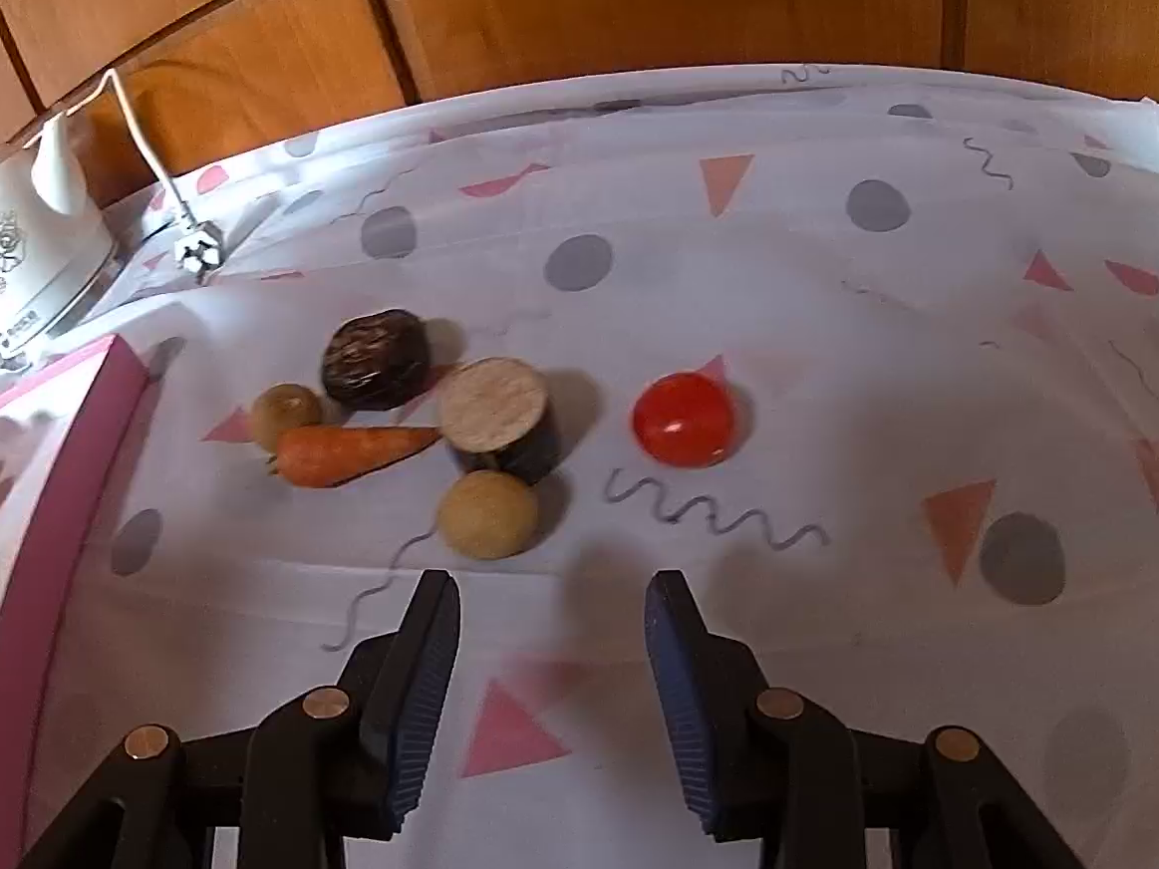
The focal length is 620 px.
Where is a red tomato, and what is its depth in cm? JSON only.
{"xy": [682, 421], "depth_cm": 17.1}
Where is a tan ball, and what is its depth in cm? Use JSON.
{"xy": [487, 515], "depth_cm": 16.3}
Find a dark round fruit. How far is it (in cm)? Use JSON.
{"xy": [376, 346], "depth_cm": 21.5}
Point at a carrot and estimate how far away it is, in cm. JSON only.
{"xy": [351, 455], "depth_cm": 19.6}
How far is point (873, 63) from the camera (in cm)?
31.8
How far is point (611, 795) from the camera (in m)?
0.122
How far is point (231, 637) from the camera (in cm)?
16.5
